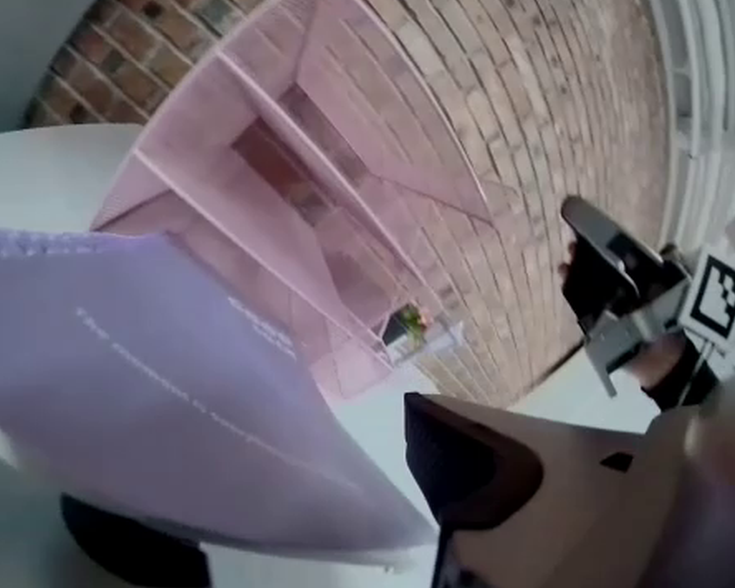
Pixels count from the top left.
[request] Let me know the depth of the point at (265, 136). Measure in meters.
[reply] 0.356 meters
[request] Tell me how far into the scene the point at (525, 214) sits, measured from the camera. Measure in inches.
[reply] 25.6 inches
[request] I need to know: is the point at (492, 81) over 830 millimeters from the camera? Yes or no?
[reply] no
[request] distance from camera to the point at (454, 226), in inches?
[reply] 23.4 inches
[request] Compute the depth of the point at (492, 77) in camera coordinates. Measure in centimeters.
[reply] 40.8 centimeters
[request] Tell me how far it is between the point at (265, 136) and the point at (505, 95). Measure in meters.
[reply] 0.519 meters
